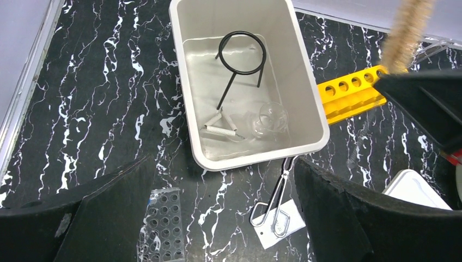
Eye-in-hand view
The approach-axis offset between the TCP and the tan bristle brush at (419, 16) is 112 mm.
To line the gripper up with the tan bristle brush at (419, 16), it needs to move 159 mm right.
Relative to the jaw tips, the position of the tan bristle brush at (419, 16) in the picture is higher.
